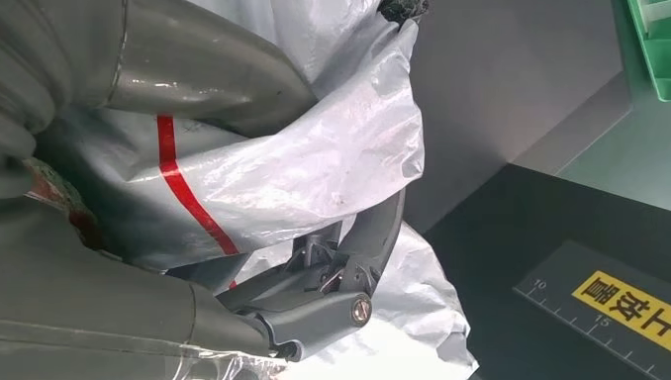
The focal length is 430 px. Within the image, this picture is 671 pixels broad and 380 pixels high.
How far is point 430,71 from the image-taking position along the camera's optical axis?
33.2cm

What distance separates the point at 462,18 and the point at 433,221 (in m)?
0.165

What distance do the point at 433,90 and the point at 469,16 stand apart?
0.063m

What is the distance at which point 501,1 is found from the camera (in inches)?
13.70

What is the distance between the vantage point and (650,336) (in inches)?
8.23

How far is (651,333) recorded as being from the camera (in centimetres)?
21.0

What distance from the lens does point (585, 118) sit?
0.441m

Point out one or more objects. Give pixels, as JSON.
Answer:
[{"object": "crumpled grey package", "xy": [309, 157]}]

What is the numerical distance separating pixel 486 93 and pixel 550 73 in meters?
0.082

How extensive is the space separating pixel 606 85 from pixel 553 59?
94 mm

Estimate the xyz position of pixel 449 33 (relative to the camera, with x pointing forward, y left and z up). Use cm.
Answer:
(33.2, -8.8, 12.0)

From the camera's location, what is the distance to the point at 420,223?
0.367 metres

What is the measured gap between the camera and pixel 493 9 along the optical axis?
0.346 m

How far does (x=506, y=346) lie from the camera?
0.245 meters

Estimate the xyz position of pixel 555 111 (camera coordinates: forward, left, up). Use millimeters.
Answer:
(415, -213, 76)
